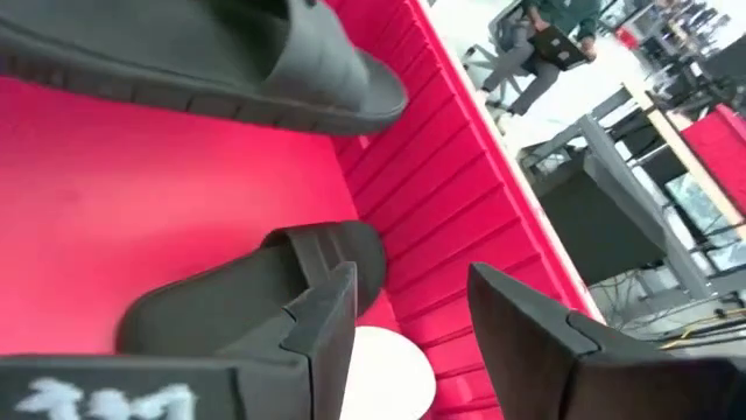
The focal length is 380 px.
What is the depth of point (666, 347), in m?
2.198
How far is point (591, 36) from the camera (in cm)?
261.5
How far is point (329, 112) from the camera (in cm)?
25.4
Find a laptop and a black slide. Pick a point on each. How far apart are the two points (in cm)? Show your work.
Laptop: pixel (557, 48), depth ≈ 243.7 cm
Black slide: pixel (195, 314), depth ≈ 28.8 cm
Difference in the image plane ≈ 175.0 cm
Depth difference = 243.7 − 28.8 = 214.9 cm
Total distance = √(difference in the image plane² + depth difference²) = √(175.0² + 214.9²) = 277.1 cm
